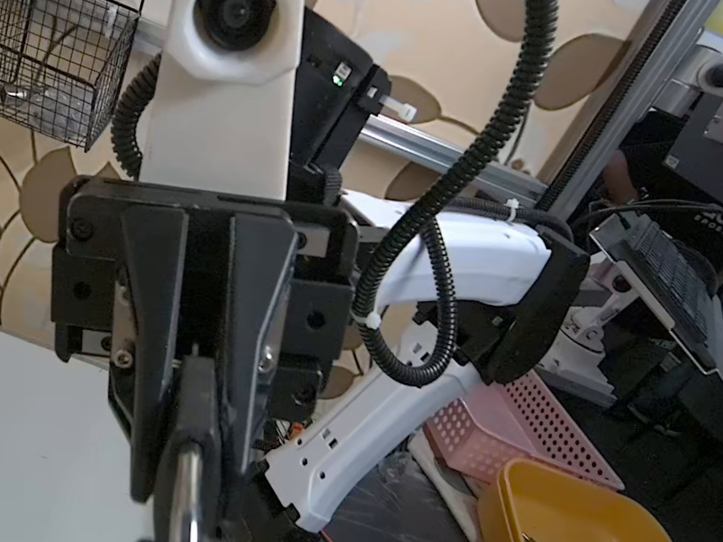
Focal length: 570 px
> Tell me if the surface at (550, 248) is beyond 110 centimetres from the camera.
No
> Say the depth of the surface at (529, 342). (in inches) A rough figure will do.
~20 inches
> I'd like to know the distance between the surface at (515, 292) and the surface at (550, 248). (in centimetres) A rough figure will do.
~4 centimetres
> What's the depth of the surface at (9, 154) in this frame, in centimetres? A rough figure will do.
~64 centimetres
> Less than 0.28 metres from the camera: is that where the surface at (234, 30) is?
Yes
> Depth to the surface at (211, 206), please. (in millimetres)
~166 millimetres
